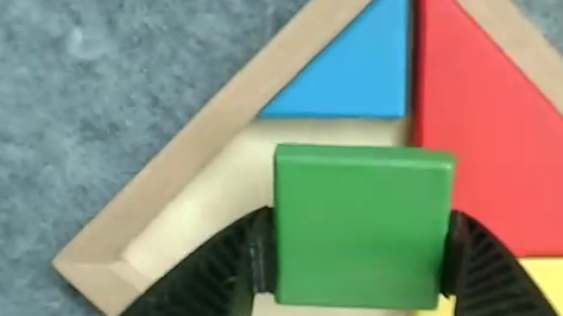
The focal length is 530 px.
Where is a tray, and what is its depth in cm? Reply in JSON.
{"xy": [239, 95], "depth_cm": 12.4}
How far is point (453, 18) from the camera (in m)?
0.124
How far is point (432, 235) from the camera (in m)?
0.108
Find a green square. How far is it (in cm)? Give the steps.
Pixel: (361, 222)
Edge pixels: (275, 223), (448, 230)
Span in the image = √((448 - 275)² + (230 - 223)²) = 173 px
True span ≈ 3.5 cm
Distance from the camera = focal length × true span / span in the image = 530 × 3.5 / 173 = 10.7 cm
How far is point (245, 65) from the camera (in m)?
0.132
